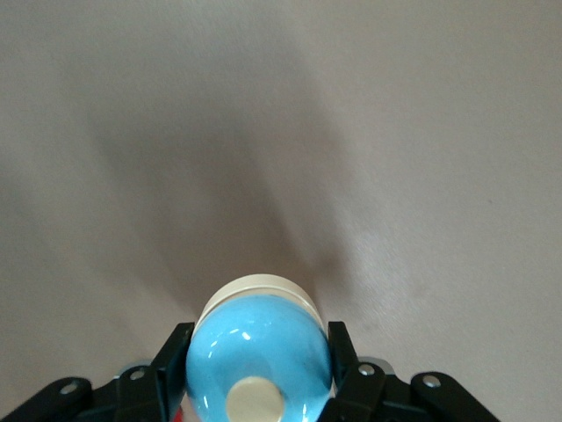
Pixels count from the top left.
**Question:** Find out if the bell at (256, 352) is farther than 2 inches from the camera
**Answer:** yes

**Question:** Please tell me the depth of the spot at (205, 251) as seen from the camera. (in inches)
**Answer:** 7.2

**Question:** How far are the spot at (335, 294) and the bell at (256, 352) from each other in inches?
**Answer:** 3.0

